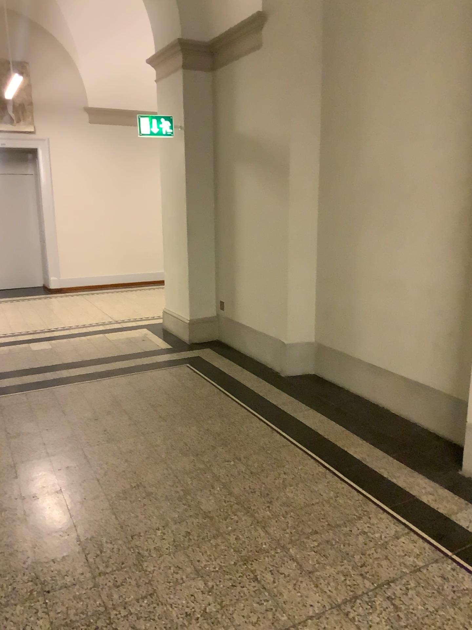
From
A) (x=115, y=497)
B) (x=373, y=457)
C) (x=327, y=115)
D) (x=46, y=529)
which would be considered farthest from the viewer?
(x=327, y=115)

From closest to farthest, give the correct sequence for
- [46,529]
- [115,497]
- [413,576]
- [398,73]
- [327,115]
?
1. [413,576]
2. [46,529]
3. [115,497]
4. [398,73]
5. [327,115]

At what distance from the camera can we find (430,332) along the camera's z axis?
347 cm

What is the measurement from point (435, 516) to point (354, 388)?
1.70m

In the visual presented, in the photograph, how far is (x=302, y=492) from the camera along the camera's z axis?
2801mm

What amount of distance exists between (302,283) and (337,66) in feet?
5.67

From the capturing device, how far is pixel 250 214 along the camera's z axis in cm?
491

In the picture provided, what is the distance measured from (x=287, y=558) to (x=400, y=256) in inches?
85.7

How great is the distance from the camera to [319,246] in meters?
4.45

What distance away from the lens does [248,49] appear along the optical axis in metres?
4.74

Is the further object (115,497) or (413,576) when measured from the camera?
(115,497)

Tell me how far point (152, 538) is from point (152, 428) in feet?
3.91

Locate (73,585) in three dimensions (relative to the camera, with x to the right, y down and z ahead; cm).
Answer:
(-66, 113, 213)

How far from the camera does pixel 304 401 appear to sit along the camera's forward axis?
13.2 ft

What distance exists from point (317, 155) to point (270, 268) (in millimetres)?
1031

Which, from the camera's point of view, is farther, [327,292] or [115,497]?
[327,292]

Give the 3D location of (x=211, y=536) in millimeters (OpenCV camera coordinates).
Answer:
(-110, 1063, 2436)

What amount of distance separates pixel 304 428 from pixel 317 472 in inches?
23.0

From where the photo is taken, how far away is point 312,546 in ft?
7.75

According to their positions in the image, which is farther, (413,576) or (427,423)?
(427,423)

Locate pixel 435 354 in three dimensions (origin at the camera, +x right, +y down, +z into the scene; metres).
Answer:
(1.32, 0.31, 3.46)

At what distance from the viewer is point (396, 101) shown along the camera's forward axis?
350 cm

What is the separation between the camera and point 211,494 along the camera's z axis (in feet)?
9.12
